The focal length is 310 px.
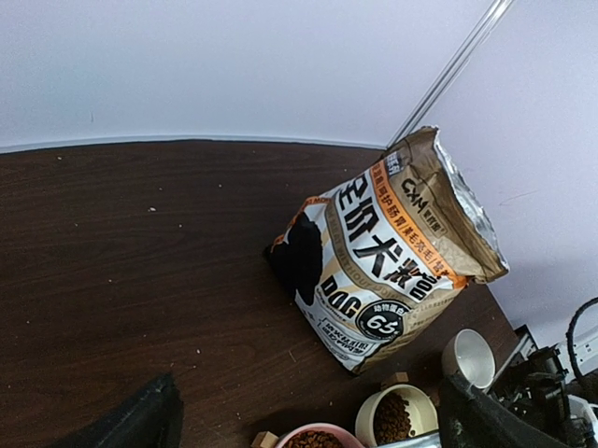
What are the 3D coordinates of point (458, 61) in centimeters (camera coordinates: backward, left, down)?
(-76.3, -44.8, -51.1)

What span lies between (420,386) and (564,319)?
1.711 ft

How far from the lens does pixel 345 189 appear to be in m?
0.35

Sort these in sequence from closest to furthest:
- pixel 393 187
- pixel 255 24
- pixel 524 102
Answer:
1. pixel 393 187
2. pixel 255 24
3. pixel 524 102

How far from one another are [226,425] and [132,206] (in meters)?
0.35

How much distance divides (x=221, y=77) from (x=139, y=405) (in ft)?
1.98

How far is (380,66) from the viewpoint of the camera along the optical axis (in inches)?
27.61

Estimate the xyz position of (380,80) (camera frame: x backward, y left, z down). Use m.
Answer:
(-0.743, -0.194, -0.400)

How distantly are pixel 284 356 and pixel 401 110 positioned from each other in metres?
0.79

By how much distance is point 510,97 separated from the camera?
68.2 centimetres

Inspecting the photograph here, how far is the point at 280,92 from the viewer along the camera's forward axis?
64.6cm

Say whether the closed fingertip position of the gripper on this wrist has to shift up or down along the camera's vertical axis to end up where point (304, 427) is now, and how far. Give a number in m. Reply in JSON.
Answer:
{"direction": "down", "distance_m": 0.165}

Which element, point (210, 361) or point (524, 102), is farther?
point (524, 102)

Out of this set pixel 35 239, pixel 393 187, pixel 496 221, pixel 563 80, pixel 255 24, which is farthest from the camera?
pixel 496 221

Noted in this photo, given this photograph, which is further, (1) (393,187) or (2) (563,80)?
(2) (563,80)

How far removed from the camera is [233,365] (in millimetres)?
374

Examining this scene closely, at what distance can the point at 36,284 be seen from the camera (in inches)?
12.00

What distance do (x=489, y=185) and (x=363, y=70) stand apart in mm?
467

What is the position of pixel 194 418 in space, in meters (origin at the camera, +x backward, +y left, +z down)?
(-0.311, 0.131, 0.217)

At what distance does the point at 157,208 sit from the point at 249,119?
31.3 cm

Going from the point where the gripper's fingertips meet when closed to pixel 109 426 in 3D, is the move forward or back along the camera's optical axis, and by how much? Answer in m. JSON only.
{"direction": "back", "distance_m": 0.036}

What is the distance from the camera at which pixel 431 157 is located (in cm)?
26.1

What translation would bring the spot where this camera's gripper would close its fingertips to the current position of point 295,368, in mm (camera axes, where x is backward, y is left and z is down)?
(-317, 16, 134)

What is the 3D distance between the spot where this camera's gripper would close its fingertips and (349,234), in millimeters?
237

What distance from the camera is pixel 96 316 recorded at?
327mm

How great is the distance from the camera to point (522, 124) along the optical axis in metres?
0.67

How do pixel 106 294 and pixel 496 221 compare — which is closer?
pixel 106 294
